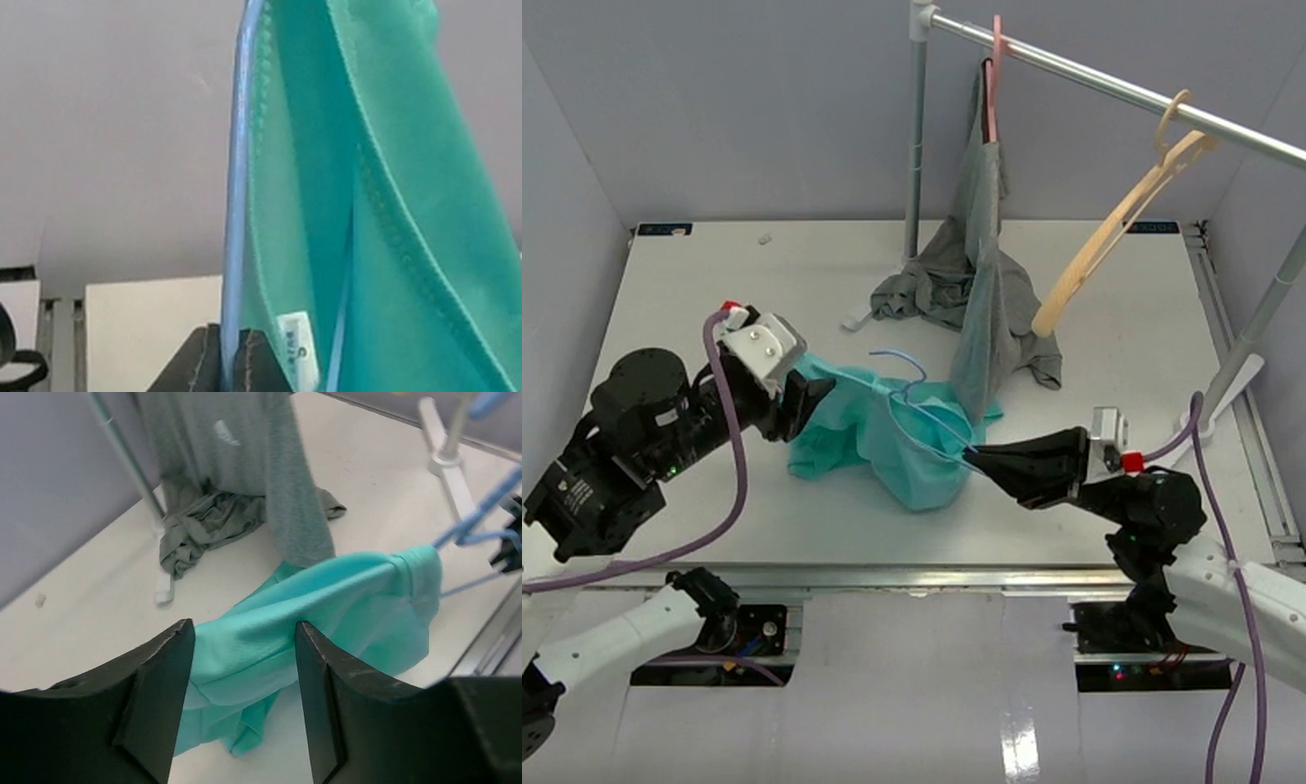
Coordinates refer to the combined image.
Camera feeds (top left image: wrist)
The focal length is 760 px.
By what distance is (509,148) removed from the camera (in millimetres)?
898

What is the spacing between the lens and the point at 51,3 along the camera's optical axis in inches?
29.18

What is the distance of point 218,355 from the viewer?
0.407 ft

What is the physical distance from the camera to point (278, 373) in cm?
11.5

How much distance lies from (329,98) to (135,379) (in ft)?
1.603

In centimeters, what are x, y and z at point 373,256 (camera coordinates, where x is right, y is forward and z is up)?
(2.9, 19.6, -1.6)

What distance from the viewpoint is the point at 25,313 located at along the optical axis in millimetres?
743

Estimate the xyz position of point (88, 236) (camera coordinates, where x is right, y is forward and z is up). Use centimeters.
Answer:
(-18.8, 82.6, -4.4)

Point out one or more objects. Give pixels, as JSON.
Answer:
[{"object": "light-blue wire hanger", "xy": [241, 117]}]

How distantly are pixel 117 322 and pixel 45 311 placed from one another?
3.52 inches

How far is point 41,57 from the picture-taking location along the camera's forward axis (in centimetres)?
75.5

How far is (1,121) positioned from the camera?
0.767m

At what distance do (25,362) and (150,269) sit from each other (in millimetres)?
236

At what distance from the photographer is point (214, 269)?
0.869 m
